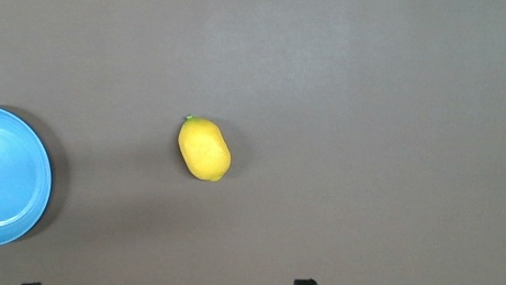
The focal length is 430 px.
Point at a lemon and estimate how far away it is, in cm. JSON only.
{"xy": [201, 141], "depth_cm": 53.2}
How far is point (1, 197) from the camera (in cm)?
59.8
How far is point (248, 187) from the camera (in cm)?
59.7
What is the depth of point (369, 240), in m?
0.60
